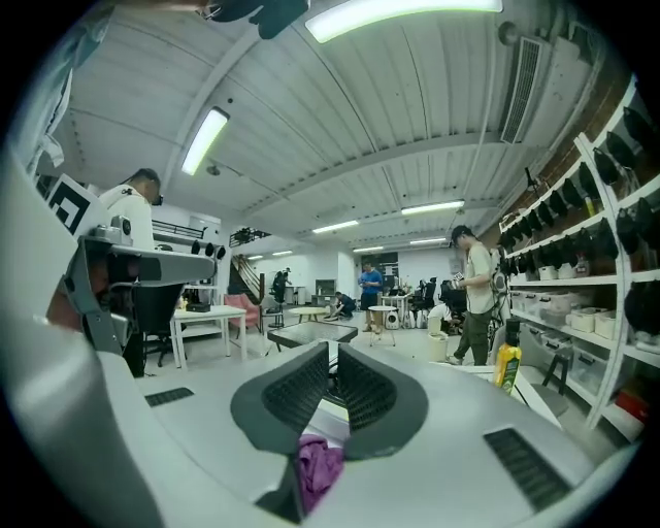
What's the camera depth reading for pixel (276, 207)?
3.6 meters from the camera.
Taking pixel (306, 156) as the closer one, how much farther is pixel (209, 194)?
Close to 0.6 meters.
Pixel (285, 220) is how far from the camera?
Close to 4.3 meters.
Estimate the distance that separates pixel (306, 156) and pixel (209, 194).
Close to 2.4 meters.
What's the depth to pixel (377, 238)?
Estimated at 5.6 meters.
Can you tell me whether pixel (336, 294) or pixel (293, 215) is closer to the camera?
Pixel (293, 215), I think.
Pixel (293, 215) to pixel (336, 294), how far?
My estimate is 2.7 meters.
